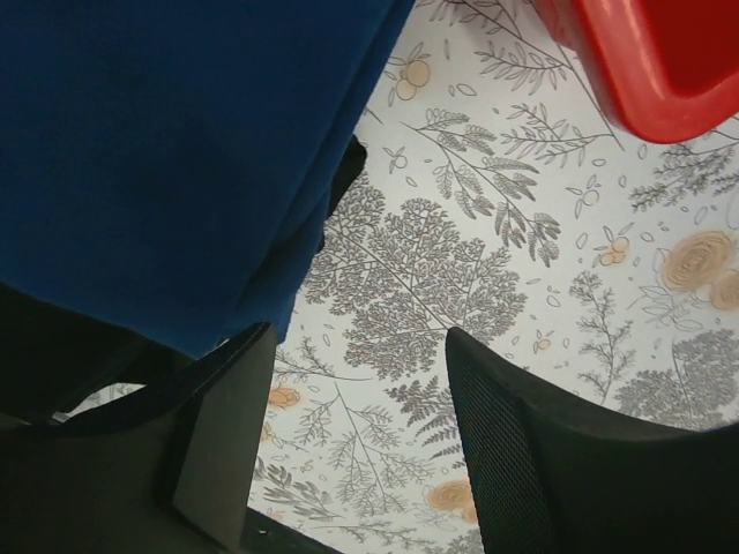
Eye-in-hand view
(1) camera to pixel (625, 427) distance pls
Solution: About 6.9 centimeters from the camera.
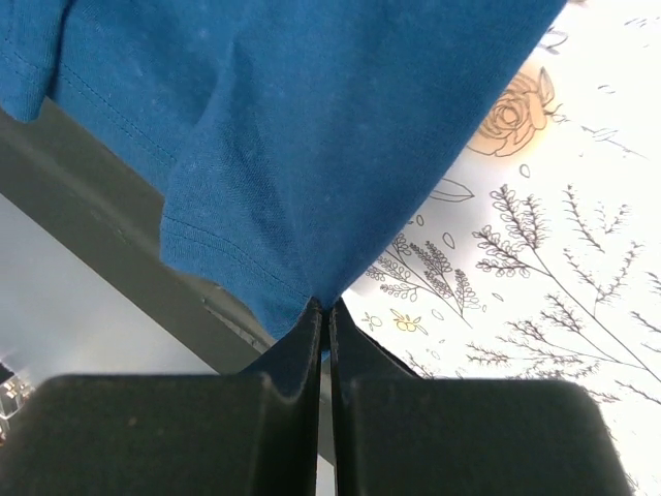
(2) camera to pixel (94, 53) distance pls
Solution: About 17.4 centimeters from the camera.
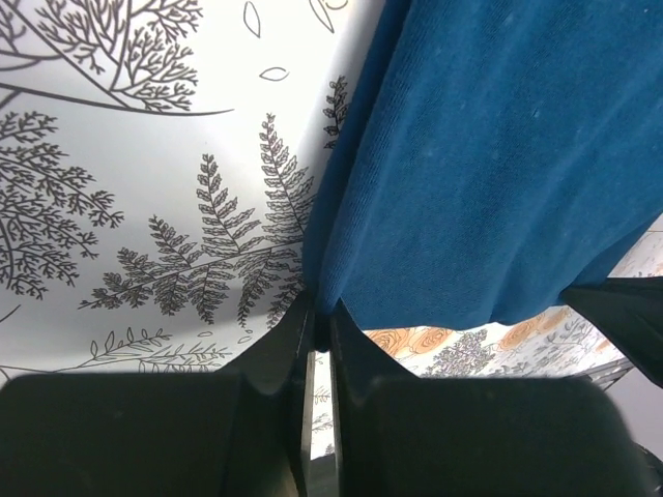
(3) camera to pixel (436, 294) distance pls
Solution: About 17.9 centimeters from the camera.
